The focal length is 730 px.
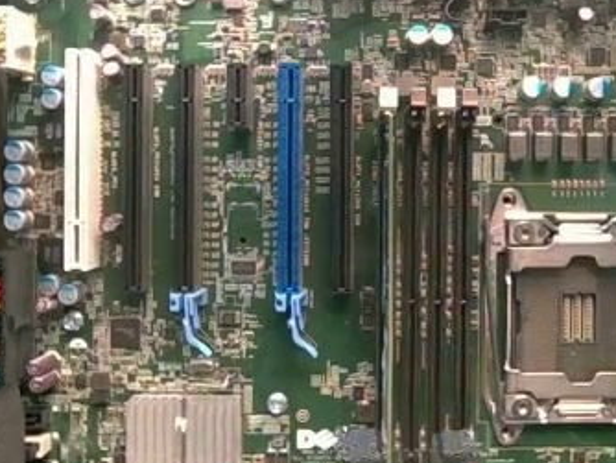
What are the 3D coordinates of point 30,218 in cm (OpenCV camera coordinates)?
(-11.2, -0.6, 30.4)

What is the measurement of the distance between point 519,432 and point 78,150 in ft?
0.689

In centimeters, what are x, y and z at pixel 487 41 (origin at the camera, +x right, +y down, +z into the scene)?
(7.4, -7.8, 28.8)

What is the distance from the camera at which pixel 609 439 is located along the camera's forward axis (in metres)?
0.296

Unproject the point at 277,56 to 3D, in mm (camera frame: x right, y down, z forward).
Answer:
(-12, -72, 296)

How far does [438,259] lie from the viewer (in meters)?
0.295

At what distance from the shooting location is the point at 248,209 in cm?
30.1

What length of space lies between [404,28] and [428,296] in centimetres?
11.0

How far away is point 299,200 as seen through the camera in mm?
292

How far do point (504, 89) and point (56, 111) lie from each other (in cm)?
18.3

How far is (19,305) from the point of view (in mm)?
294

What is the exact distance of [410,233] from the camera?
29.5 centimetres

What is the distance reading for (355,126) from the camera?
29.3cm

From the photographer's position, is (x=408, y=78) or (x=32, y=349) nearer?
(x=408, y=78)

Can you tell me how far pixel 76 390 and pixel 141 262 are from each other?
6.2 cm

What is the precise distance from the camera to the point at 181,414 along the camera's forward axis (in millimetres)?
302

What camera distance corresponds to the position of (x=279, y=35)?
0.967 feet

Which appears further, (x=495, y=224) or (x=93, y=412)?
(x=93, y=412)

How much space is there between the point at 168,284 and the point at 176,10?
0.113 m

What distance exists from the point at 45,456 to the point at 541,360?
0.678 feet
